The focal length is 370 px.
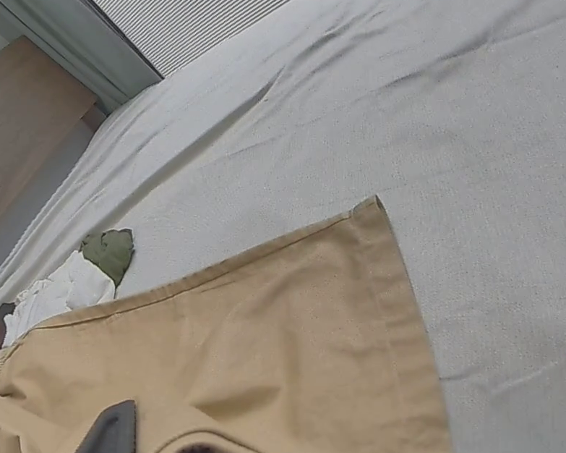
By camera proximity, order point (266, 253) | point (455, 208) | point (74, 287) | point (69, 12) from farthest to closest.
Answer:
1. point (69, 12)
2. point (74, 287)
3. point (266, 253)
4. point (455, 208)

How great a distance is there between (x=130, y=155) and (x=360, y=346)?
70.5 centimetres

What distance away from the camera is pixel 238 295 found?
0.328m

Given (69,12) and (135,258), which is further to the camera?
(69,12)

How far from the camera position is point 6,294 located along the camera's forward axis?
61.8 cm

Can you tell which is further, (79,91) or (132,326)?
(79,91)

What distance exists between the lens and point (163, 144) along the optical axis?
2.298 ft

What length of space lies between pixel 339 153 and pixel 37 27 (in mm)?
1236

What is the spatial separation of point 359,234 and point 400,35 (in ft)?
1.058

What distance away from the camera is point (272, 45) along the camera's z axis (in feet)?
2.439

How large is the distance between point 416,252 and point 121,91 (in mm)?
1281

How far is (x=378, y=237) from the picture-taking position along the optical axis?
28.2 cm

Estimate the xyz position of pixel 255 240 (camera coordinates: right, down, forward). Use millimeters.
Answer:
(-26, 13, 367)

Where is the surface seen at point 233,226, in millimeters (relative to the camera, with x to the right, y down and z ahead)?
(-51, 0, 403)

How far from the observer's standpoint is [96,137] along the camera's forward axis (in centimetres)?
118.0

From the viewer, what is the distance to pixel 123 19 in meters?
1.123

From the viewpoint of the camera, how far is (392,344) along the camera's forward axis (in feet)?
0.758

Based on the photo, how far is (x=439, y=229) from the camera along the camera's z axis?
10.59 inches

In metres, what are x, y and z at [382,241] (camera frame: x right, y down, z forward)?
(0.071, 0.011, 0.280)

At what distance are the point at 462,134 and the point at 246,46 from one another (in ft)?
2.245

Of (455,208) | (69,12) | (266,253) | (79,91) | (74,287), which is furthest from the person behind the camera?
(79,91)

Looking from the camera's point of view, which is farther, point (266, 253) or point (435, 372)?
point (266, 253)

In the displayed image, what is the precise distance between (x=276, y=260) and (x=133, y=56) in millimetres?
1138
